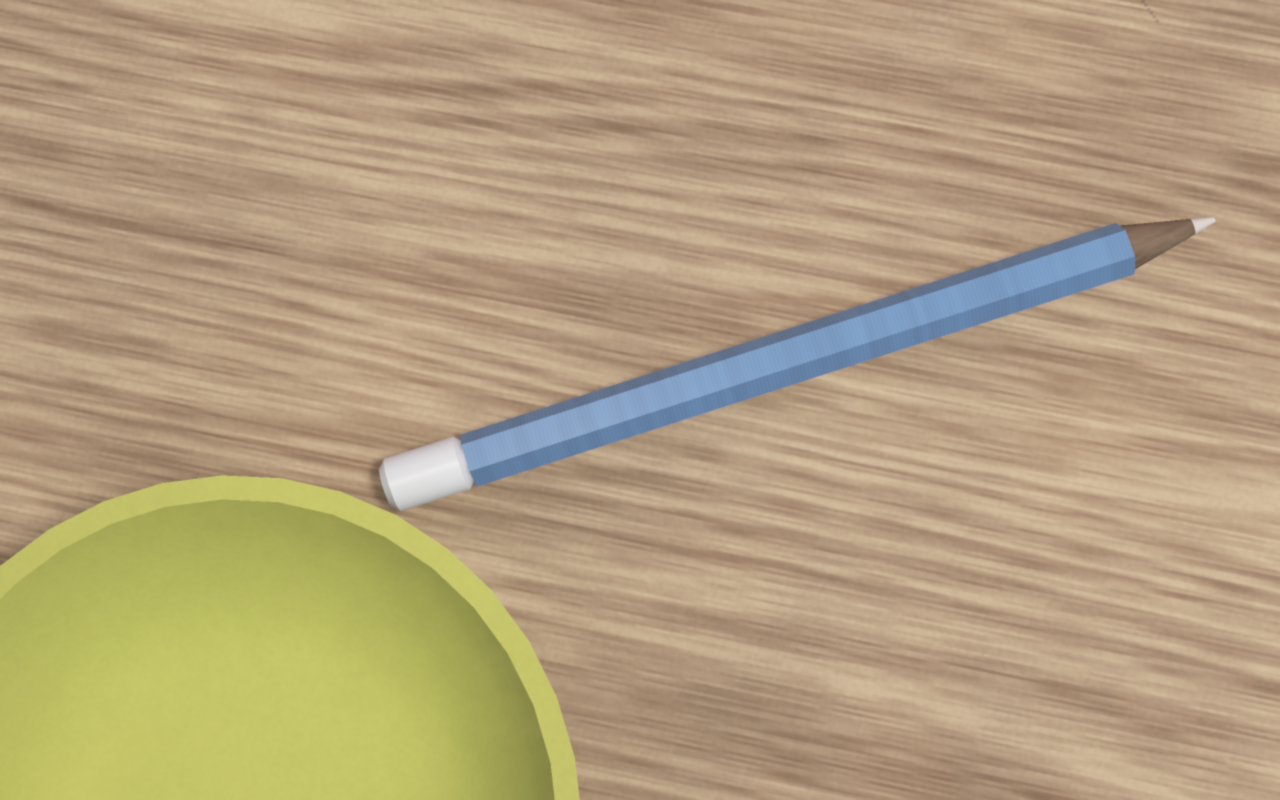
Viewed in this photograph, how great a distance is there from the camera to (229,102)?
0.892 feet

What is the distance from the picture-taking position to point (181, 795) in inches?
10.04

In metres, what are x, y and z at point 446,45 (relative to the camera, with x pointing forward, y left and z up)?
(0.271, 0.027, 0.050)

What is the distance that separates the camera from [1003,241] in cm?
26.4

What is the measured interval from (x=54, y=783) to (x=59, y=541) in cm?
3.6

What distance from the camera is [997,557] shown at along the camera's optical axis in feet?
0.846

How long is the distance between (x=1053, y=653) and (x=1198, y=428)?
36 mm

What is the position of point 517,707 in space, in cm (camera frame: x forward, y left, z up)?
(23.9, 1.5, -3.8)

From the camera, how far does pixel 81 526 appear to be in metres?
0.240

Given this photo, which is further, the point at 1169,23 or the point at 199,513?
the point at 1169,23

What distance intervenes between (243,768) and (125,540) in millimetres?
35

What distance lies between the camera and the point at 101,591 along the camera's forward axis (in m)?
0.248

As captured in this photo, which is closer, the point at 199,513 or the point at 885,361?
the point at 199,513

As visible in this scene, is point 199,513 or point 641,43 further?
point 641,43

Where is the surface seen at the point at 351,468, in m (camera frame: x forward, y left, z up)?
(0.264, 0.040, -0.009)

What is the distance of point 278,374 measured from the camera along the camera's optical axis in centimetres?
26.6

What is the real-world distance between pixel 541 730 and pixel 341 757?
0.035 m

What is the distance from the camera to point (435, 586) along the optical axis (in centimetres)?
24.0

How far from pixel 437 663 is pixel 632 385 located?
45 millimetres

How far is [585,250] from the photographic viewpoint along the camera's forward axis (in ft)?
0.874

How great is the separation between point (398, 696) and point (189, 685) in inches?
1.12
